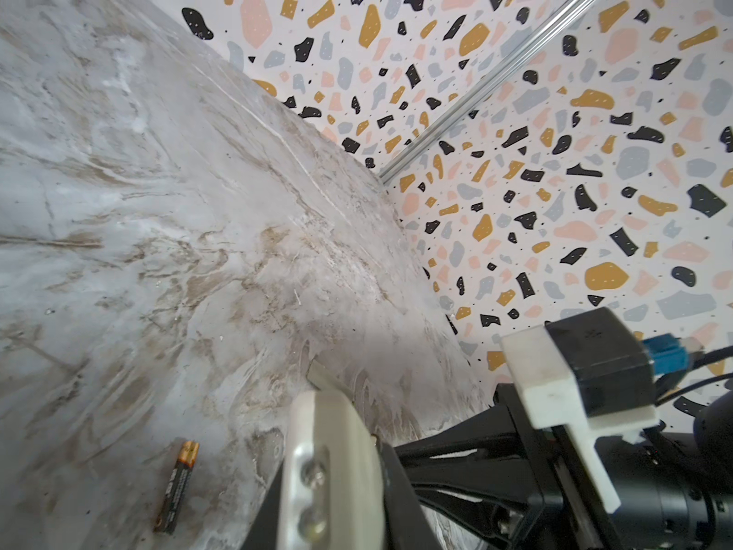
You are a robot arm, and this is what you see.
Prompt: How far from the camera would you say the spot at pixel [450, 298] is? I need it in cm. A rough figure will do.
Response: Close to 81 cm.

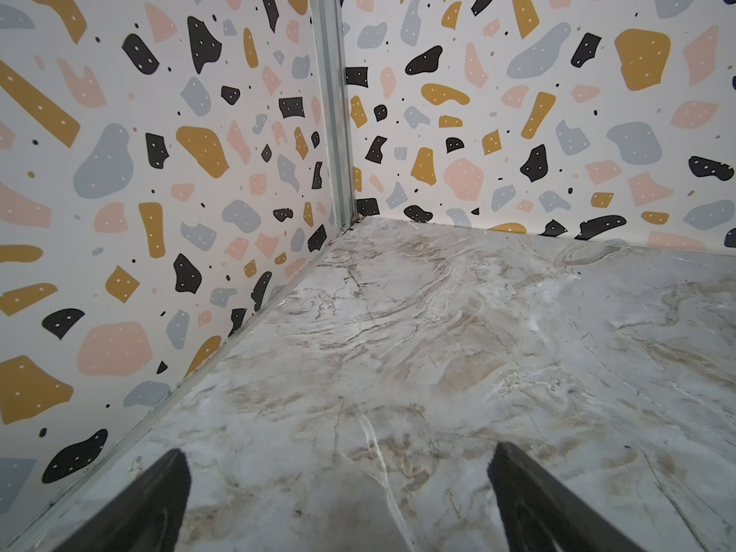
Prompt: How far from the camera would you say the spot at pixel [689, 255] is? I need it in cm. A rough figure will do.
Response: Close to 39 cm.

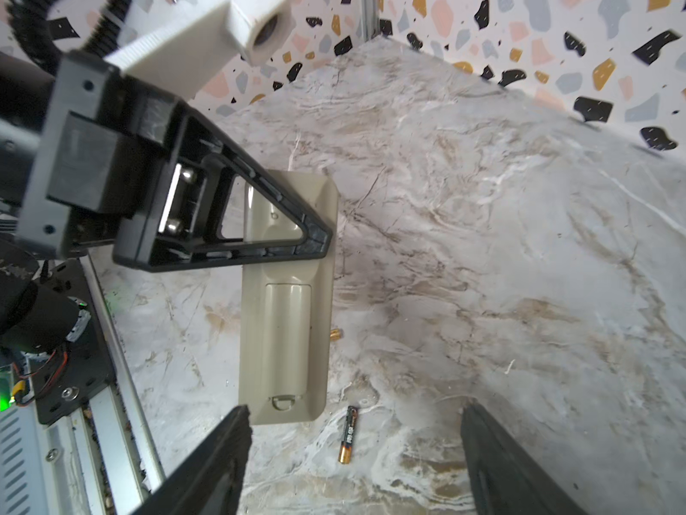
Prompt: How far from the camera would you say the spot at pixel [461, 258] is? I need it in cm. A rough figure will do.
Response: Close to 35 cm.

